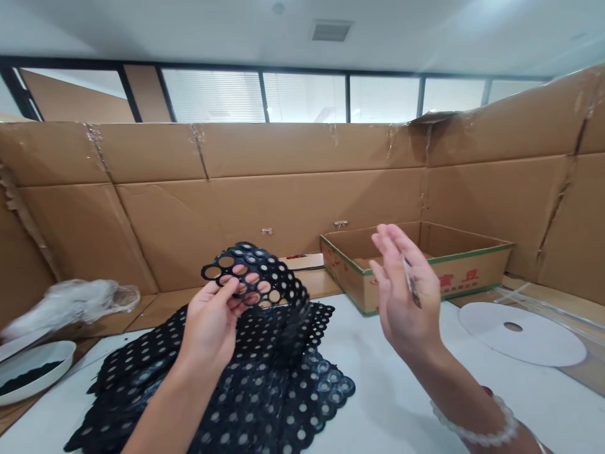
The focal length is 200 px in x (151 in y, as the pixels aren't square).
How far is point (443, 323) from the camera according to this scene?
44.3 centimetres

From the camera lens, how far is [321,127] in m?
0.565

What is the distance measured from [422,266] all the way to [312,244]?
513 millimetres

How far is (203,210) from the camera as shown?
583mm

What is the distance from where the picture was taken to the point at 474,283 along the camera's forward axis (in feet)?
1.652

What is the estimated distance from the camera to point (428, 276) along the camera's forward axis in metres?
0.177

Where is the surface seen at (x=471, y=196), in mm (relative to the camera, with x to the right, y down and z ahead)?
(481, -113, 556)

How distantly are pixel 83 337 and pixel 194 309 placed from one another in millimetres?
499

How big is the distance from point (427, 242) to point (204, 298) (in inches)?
30.16

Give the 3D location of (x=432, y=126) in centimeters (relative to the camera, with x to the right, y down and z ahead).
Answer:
(40.7, -41.5, 61.1)

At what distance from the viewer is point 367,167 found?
0.635 metres

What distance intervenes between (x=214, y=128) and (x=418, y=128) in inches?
23.48

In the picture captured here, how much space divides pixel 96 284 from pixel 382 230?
2.411 ft

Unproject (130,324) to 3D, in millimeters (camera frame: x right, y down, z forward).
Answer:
(-421, 318, 516)

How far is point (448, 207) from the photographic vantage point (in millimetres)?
629

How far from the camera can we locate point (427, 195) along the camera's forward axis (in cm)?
70.6

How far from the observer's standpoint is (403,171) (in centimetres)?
66.3

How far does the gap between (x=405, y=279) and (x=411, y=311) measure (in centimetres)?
3.1
